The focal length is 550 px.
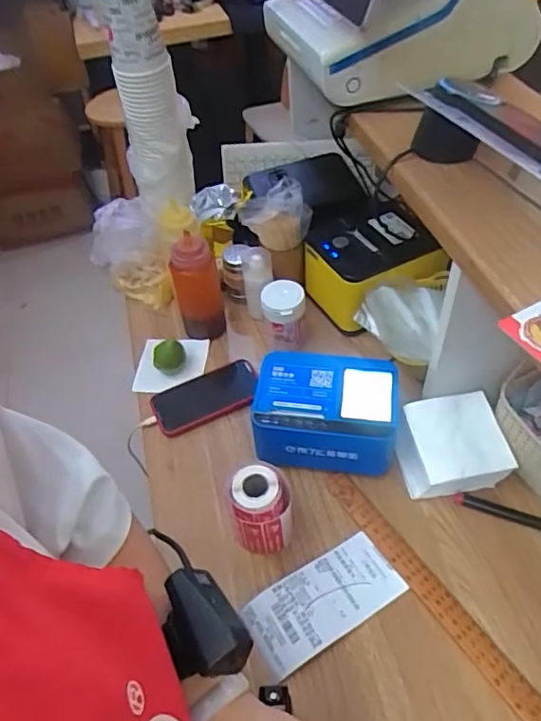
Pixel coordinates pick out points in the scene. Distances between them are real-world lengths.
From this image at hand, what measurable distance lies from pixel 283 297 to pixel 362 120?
29.7 cm

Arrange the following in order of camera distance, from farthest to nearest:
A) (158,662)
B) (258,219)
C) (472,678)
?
(258,219) > (472,678) > (158,662)

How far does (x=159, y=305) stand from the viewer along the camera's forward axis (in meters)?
1.03

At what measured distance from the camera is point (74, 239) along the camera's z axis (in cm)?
238.6

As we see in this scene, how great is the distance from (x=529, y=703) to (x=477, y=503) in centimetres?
22.1

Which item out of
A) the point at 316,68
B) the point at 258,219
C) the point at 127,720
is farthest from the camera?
the point at 258,219

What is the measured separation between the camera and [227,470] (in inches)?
28.09

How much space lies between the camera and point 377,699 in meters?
0.53

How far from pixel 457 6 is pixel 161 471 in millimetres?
733

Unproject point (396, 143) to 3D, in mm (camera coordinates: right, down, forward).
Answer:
(198, -342, 861)

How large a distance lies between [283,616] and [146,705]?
308 millimetres

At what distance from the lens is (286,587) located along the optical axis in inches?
23.17

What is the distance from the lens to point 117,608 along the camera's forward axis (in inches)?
11.52

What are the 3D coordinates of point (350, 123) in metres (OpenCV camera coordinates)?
(0.120, -0.354, 0.817)

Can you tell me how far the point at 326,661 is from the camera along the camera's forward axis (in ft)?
1.80

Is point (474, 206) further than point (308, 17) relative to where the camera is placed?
No

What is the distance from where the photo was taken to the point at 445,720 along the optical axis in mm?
513

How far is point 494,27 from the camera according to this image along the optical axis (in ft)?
2.48

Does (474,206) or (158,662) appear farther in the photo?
(474,206)

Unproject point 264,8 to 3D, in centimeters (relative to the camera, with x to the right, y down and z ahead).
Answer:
(-1.1, -62.4, 96.7)

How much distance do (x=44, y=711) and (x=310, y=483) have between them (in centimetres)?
47.7

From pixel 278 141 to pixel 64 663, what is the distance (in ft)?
3.90

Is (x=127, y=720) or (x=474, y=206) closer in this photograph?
(x=127, y=720)
